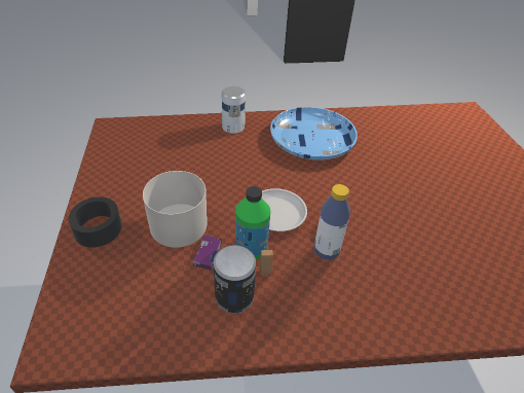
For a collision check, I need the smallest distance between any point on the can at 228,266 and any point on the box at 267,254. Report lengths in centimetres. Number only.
3
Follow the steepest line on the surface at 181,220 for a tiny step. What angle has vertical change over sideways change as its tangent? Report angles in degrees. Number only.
89
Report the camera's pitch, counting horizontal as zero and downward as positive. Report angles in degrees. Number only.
44
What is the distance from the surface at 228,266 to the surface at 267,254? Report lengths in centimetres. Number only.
11
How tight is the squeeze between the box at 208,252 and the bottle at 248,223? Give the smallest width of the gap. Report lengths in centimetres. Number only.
3
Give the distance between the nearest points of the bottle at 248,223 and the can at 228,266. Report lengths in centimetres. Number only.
5
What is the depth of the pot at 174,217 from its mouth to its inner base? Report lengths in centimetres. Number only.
10
